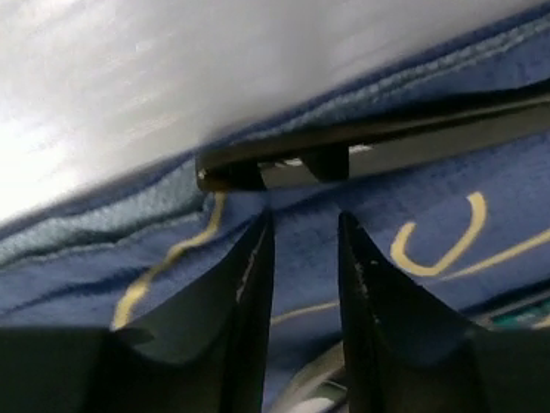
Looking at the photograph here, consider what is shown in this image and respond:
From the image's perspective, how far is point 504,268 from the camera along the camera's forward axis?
18.4cm

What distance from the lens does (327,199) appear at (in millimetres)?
141

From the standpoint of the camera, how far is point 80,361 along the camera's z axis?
37 millimetres

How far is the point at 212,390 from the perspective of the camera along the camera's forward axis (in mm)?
63

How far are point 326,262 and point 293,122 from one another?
53 millimetres

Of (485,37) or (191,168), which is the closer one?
(485,37)

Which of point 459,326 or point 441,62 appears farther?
point 441,62

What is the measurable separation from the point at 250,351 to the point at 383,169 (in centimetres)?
5.2

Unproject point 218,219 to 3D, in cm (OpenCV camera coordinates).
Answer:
(-1.3, 0.3, 14.1)

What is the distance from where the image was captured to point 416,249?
0.16 meters

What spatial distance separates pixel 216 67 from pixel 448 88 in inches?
1.83

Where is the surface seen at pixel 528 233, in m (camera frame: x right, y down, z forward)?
(0.075, 0.008, 0.167)

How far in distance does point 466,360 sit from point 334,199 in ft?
0.33

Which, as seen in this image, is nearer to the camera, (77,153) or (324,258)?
(77,153)

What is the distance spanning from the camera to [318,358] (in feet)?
0.72

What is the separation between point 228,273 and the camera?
104mm

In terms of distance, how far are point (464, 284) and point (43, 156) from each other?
133 mm

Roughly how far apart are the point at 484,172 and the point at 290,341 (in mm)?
99

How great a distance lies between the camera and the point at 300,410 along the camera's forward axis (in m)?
0.23

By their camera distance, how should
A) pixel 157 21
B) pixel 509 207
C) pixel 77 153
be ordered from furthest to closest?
pixel 509 207
pixel 77 153
pixel 157 21

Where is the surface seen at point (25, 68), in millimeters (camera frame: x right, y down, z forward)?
(-45, -25, 105)

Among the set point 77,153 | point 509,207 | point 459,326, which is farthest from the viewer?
point 509,207

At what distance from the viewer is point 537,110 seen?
117 mm
